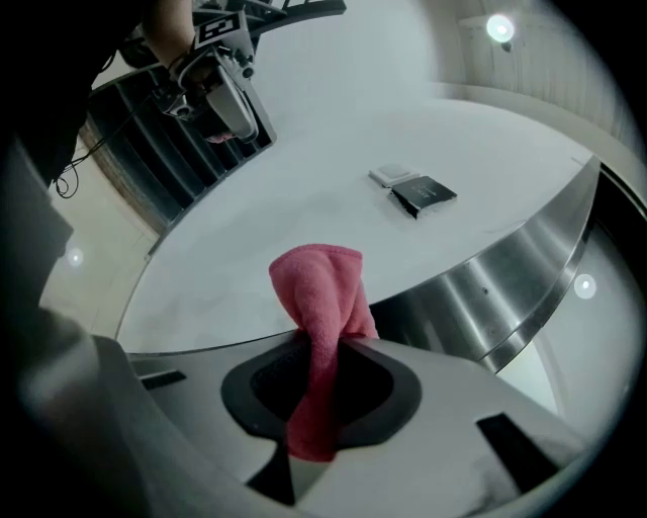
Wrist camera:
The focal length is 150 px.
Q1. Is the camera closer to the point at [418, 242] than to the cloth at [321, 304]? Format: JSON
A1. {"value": false}

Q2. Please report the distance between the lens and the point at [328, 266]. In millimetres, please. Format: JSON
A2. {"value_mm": 94}

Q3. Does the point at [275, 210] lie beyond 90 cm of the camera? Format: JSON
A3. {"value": false}

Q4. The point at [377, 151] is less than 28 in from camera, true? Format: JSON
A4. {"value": true}

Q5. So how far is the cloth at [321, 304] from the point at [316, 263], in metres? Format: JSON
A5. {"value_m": 0.024}

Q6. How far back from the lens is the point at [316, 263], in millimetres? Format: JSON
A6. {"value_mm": 92}

